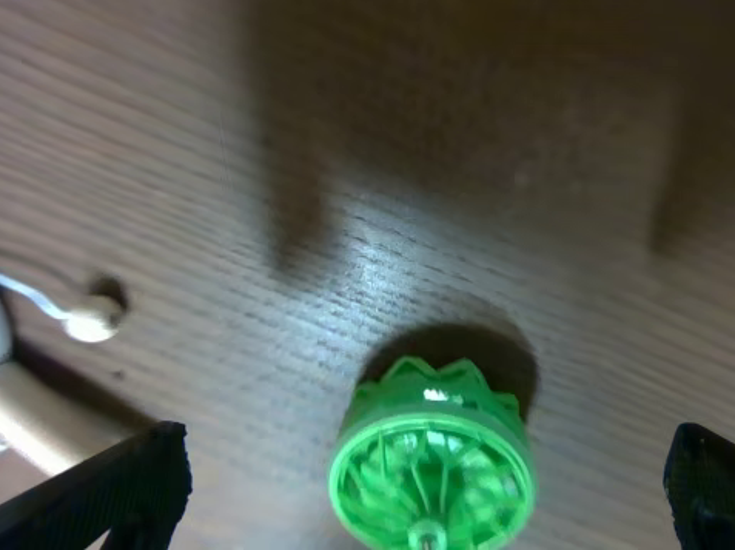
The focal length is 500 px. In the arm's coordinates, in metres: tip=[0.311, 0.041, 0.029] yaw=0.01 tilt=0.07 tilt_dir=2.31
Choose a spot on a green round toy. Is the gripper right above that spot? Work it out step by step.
Green round toy: pixel (432, 467)
Where the gripper would land: (420, 379)
Offset right in the image ≈ 0.004 m
Offset up in the image ≈ -0.019 m
Image right, in the arm's axes = (cos(yaw), sin(yaw)) = (cos(0.01), sin(0.01)) = (1.000, 0.010)
Image up, in the arm's axes = (-sin(yaw), cos(yaw)) = (-0.010, 1.000)
Move = offset right * image right + offset up * image up = 0.004 * (1.000, 0.010) + (-0.019) * (-0.010, 1.000) = (0.004, -0.019) m
Target = tip + move = (0.311, 0.041) + (0.004, -0.019) = (0.315, 0.022) m
Distance to move = sqrt(0.004^2 + (-0.019)^2) = 0.019 m
Lined up (within 0.02 m)? 0.019 < 0.02, so yes
